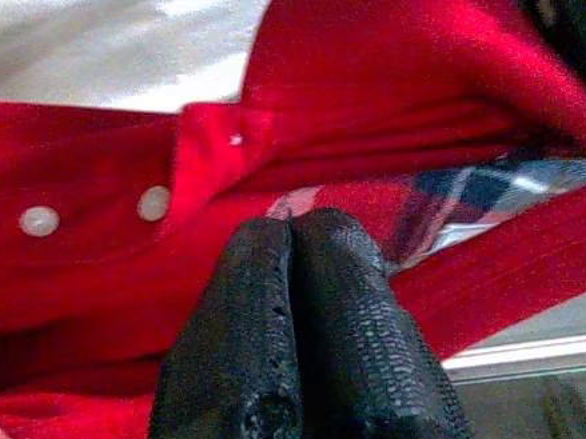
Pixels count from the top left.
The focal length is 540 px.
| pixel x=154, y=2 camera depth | 58 cm. |
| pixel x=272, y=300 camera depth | 7 cm. |
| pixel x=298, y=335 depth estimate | 7 cm. |
